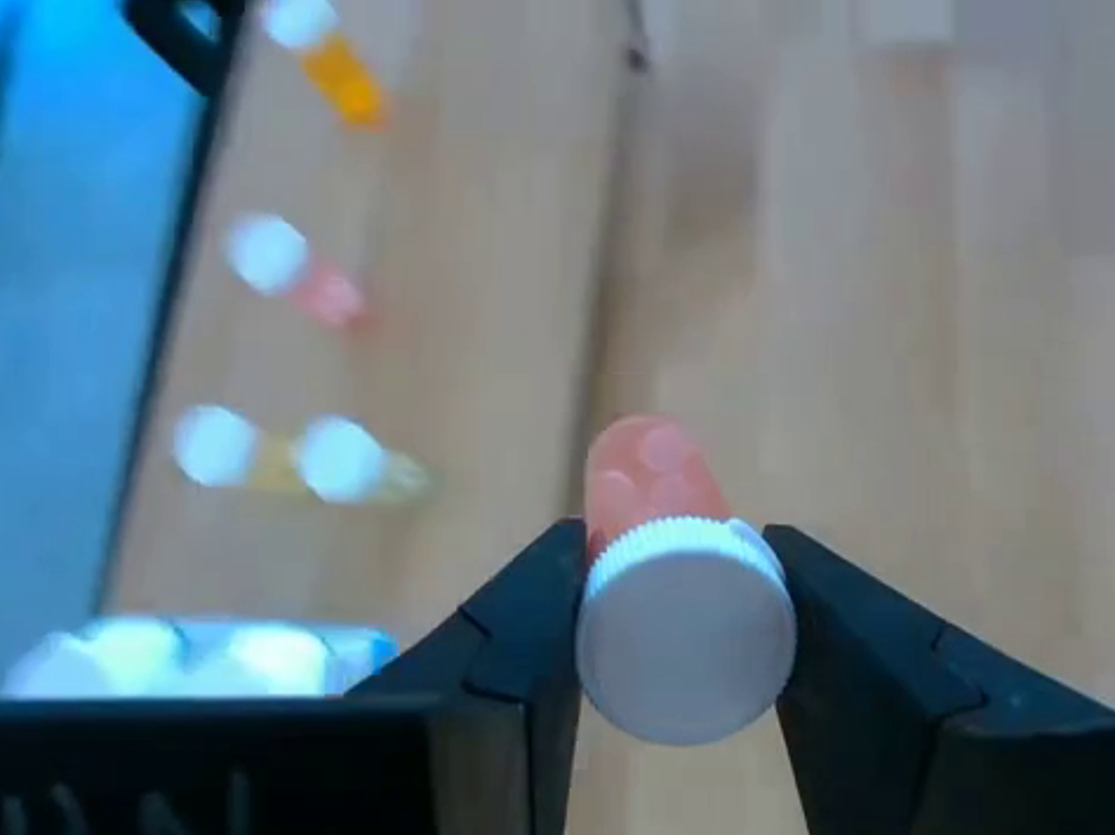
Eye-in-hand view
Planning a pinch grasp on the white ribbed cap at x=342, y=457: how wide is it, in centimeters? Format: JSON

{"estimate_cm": 3.6}

